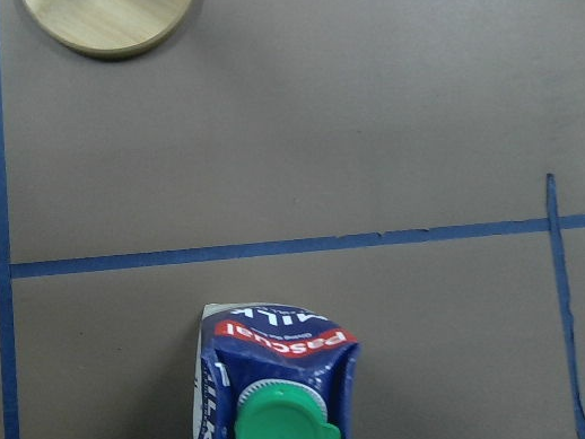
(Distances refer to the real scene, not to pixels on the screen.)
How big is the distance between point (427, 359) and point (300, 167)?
16.6cm

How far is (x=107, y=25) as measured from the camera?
14.32 inches

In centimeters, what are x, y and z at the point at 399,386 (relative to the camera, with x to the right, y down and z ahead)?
(7.6, 11.9, 38.0)

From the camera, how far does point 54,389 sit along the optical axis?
349 mm

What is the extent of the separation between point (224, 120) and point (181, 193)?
0.06m

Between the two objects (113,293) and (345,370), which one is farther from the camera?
(113,293)

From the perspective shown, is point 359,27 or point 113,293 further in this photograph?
point 359,27

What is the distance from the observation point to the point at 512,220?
40.2 cm

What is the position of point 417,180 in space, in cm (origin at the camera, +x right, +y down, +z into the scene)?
(9.2, -2.9, 39.5)

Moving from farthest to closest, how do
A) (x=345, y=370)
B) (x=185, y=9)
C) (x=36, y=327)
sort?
(x=185, y=9) → (x=36, y=327) → (x=345, y=370)

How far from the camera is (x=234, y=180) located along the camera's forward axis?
0.38 m

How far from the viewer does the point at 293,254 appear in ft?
1.24

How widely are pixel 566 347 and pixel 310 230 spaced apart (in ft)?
0.69

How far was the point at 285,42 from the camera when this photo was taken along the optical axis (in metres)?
0.39

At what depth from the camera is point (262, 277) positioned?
37.4 centimetres

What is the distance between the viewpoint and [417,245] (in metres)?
0.39

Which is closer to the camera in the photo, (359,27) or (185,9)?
(185,9)

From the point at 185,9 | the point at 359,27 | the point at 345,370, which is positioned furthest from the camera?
the point at 359,27

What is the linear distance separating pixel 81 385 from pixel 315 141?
9.31 inches

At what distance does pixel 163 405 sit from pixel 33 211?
162 millimetres

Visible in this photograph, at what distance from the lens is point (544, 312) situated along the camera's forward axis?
1.310 ft

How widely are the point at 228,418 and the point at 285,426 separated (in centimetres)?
2.2

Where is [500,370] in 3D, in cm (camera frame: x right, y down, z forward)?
(15.1, 11.0, 39.1)
